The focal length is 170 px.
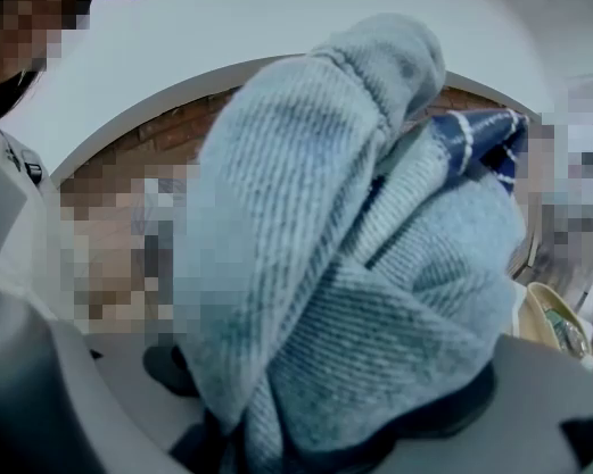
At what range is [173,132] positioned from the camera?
39.0 centimetres

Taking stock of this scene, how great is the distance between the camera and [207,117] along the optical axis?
392 mm

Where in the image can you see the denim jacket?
(345, 282)

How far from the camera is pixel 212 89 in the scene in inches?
12.60

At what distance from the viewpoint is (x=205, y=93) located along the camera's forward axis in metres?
0.33

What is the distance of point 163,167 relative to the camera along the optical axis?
0.41 metres
